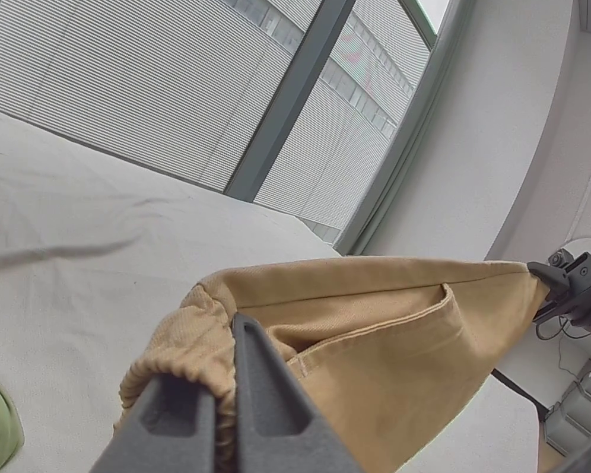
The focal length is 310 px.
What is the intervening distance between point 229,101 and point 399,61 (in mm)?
1301

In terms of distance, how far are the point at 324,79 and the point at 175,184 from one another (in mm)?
979

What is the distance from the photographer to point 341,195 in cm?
210.2

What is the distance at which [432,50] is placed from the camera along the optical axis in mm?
1992

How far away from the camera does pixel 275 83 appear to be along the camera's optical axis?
143.2 cm

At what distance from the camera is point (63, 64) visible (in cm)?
74.3

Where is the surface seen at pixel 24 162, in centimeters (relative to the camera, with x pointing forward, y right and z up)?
(51.9, -61.8, 14.1)

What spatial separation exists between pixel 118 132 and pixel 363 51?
4.701 feet

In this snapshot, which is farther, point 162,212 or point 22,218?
point 162,212

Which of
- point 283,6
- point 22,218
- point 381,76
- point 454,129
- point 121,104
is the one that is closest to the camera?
point 22,218

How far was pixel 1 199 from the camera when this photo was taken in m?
0.378

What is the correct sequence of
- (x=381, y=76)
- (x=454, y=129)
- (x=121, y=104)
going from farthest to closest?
(x=454, y=129)
(x=381, y=76)
(x=121, y=104)

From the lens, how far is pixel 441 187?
2064mm

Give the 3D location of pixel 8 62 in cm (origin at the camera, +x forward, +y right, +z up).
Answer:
(60.3, -91.9, 52.8)

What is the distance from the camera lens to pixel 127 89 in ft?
3.124

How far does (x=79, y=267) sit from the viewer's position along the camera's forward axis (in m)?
0.406

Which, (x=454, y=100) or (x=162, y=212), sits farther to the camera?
(x=454, y=100)

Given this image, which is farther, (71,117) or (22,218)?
(71,117)

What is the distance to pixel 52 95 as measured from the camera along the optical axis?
772 mm

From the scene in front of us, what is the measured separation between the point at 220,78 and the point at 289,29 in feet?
1.566

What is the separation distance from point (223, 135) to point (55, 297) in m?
1.197

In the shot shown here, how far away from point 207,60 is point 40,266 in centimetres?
111.0

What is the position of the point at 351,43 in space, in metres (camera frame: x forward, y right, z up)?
(1.518, 0.363, 1.042)
